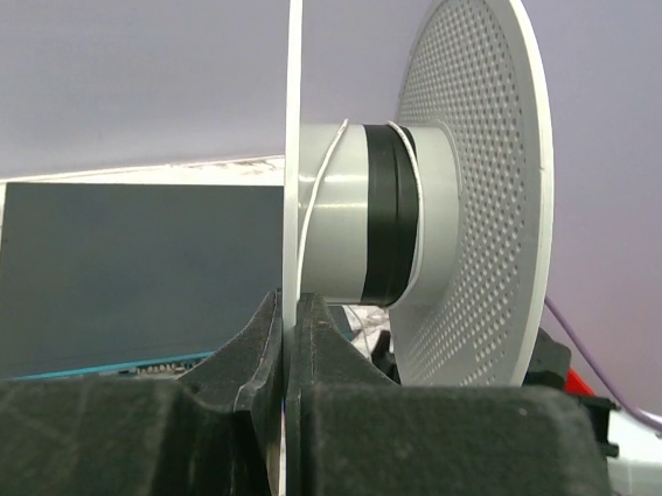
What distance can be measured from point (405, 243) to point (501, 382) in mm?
59

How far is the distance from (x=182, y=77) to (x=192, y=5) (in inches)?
4.36

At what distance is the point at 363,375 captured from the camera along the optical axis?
82mm

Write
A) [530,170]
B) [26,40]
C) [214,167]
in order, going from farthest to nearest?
[214,167]
[26,40]
[530,170]

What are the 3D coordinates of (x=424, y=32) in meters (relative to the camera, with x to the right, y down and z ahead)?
(0.041, -0.095, 0.201)

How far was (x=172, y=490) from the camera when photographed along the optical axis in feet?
0.124

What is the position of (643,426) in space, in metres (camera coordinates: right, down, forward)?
(0.273, 0.156, 0.404)

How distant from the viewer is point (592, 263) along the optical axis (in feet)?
2.579

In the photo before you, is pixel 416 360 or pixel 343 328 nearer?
pixel 416 360

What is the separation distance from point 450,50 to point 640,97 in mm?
681

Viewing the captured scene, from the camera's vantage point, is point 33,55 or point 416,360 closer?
point 416,360

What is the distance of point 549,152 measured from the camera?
0.117m

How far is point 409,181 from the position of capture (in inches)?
6.57

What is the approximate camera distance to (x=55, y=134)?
2.135 feet

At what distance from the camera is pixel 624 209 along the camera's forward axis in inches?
28.89

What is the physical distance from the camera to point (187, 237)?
2.176ft

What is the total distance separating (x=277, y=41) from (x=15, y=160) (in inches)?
16.89

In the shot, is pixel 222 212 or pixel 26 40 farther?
pixel 222 212

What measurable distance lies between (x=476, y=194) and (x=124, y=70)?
0.625 meters

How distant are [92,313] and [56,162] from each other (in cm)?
28.7

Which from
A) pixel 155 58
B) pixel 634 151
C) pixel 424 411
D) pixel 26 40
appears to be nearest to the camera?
pixel 424 411

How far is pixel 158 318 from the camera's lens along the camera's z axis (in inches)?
22.65

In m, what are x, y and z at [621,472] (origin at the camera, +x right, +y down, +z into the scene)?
(0.246, 0.190, 0.391)
